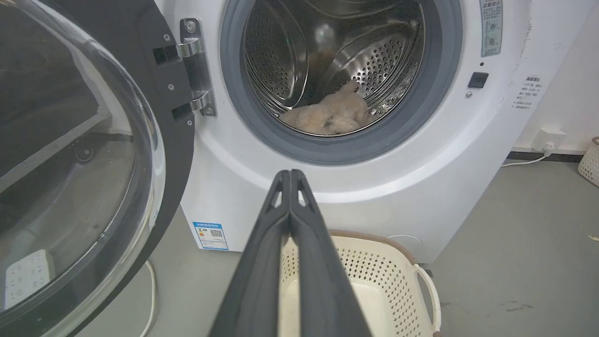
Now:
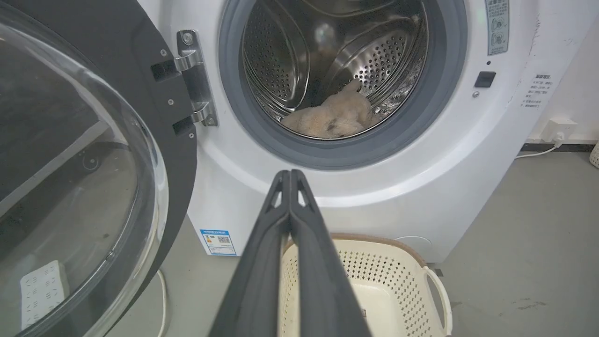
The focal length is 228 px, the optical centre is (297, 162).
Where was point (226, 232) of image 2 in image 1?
[219, 225]
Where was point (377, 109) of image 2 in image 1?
[373, 111]
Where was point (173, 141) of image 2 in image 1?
[172, 126]
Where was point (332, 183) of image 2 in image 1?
[327, 178]
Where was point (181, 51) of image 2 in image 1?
[184, 39]
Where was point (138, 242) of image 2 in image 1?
[132, 223]
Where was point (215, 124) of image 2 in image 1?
[213, 114]
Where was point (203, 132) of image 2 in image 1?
[201, 122]
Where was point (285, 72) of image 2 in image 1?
[284, 71]
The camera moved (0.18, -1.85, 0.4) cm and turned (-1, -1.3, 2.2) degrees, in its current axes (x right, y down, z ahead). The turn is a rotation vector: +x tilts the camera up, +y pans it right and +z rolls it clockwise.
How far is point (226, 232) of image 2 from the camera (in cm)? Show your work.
Match in image 1: (219, 225)
Lens distortion: small
Without the rotation = (219, 225) rotated by (1, 1.3, -2.2) degrees = (227, 223)
Shift in y = 223 - 232 = -9 px, too small to triangulate
Depth by eye ~ 53.3 cm
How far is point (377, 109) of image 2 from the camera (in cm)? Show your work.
Match in image 1: (373, 111)
Lens distortion: small
Without the rotation = (373, 111) rotated by (1, 1.3, -2.2) degrees = (377, 103)
Shift in y = 103 - 109 = -6 px, too small to triangulate
Depth by eye ~ 59.7 cm
